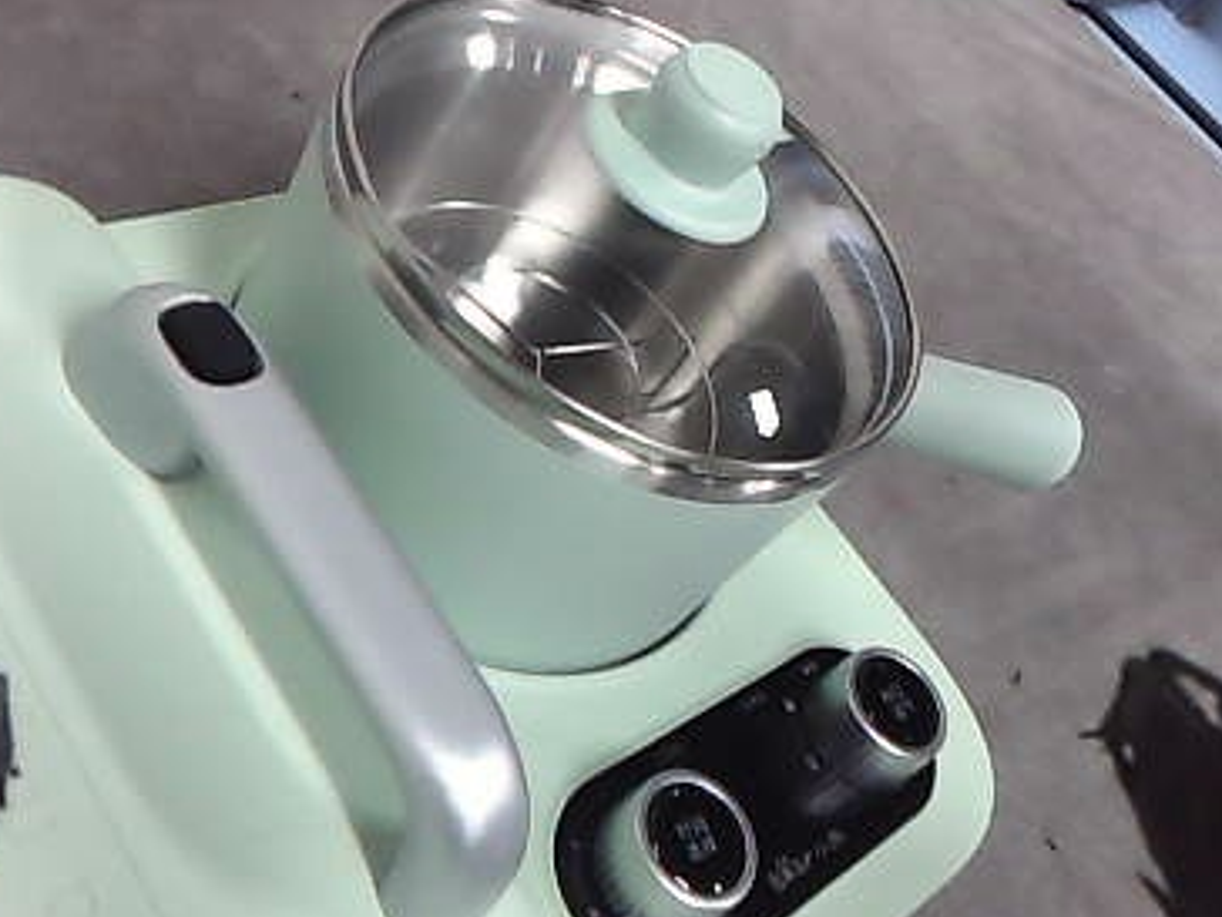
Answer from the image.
If a gradient fades the image to black at its top edge, which of the lid at column 589, row 196 or the knob at column 679, row 844 would be dimmed more?
=> the lid
If a loop walks image rows from top to bottom, which of the lid at column 589, row 196 or the knob at column 679, row 844 does it hit first?
=> the lid
